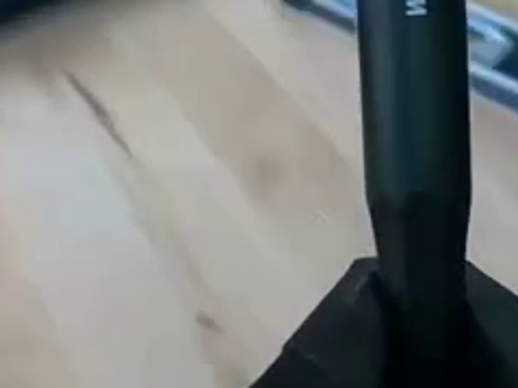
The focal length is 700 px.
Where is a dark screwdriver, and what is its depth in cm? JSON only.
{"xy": [412, 27], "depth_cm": 9.1}
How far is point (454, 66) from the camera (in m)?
0.09
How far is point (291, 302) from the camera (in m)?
0.27
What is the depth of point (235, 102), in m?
0.34
